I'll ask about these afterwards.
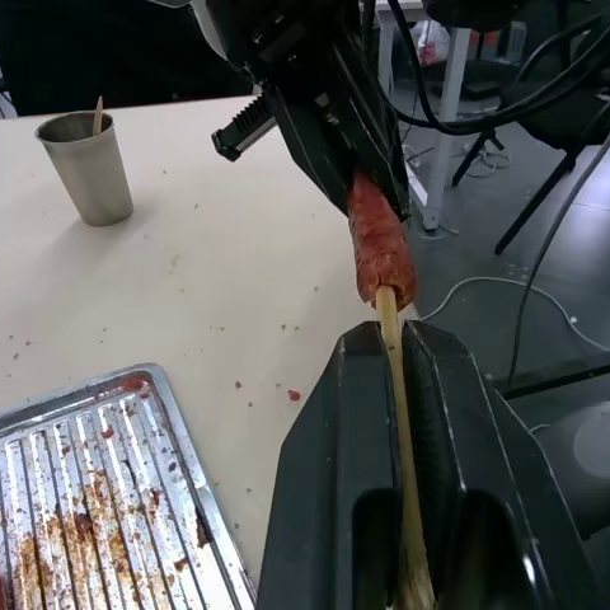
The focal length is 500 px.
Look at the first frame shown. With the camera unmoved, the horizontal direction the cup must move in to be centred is right.
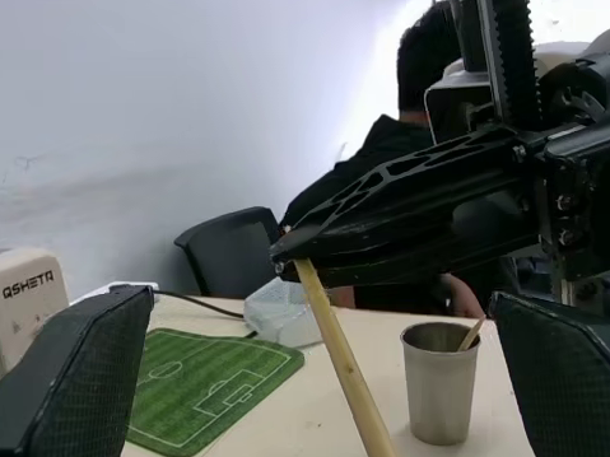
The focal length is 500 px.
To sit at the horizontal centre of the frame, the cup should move left.
